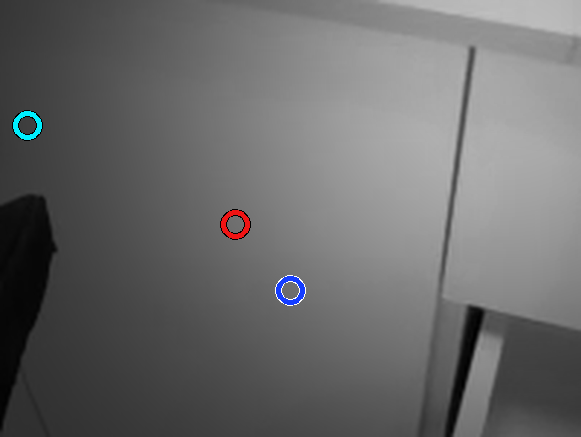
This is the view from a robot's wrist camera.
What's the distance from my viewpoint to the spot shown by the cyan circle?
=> about 64.6 cm
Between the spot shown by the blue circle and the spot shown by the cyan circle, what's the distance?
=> about 21.2 cm
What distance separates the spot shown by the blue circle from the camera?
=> about 67.7 cm
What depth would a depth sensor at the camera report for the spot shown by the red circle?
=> about 64.6 cm
